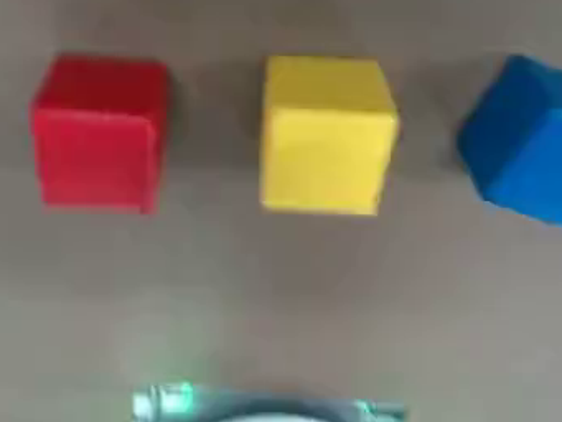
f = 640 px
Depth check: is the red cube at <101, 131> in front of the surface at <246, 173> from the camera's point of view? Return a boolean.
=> true
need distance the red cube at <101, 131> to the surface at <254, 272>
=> 15.1 cm
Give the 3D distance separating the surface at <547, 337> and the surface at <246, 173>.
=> 23.0 cm
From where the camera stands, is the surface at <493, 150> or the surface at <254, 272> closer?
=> the surface at <493, 150>
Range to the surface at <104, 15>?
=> 27.0 cm
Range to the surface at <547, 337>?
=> 41.5 cm
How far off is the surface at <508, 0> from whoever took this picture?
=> 27.7 cm
